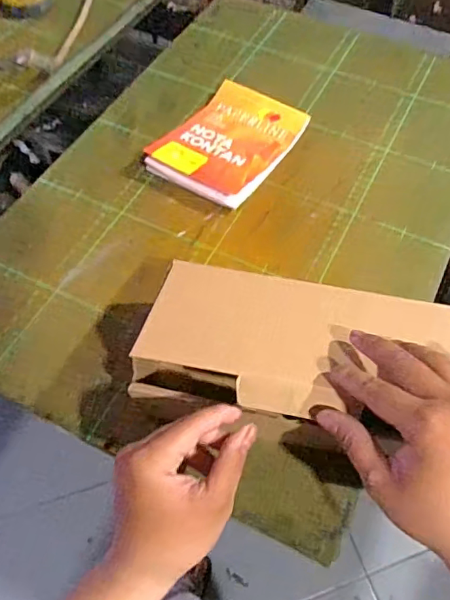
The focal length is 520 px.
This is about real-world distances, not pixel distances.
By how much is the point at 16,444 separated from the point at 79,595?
47.43 inches

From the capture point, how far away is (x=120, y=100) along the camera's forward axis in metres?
0.625

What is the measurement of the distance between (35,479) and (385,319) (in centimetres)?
123.5

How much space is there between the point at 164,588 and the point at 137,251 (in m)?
0.296

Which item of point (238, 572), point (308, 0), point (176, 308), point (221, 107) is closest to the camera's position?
point (176, 308)

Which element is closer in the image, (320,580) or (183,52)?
(183,52)

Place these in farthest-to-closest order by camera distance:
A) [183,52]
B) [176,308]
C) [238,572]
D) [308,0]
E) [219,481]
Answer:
[238,572]
[308,0]
[183,52]
[176,308]
[219,481]

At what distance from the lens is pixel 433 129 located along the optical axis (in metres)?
0.596

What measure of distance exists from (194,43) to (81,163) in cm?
25.0

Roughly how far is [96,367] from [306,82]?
0.440m

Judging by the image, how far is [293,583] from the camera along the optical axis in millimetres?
1191

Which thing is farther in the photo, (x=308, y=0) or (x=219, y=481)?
(x=308, y=0)

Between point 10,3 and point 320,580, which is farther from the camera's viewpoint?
point 320,580

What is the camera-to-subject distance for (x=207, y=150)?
0.548 metres

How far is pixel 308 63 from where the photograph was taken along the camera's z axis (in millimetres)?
666

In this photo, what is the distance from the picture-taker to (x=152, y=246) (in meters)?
0.496

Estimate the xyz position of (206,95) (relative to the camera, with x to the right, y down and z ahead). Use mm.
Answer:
(-22, -243, 630)

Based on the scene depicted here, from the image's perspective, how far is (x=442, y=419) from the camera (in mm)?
256

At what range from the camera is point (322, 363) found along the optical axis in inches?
13.18

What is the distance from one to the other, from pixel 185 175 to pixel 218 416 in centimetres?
28.4

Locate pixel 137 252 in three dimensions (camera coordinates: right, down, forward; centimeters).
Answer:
(-8.1, -4.4, 49.2)

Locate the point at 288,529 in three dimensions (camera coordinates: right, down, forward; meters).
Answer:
(0.044, 0.160, 0.353)

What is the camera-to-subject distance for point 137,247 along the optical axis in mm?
495
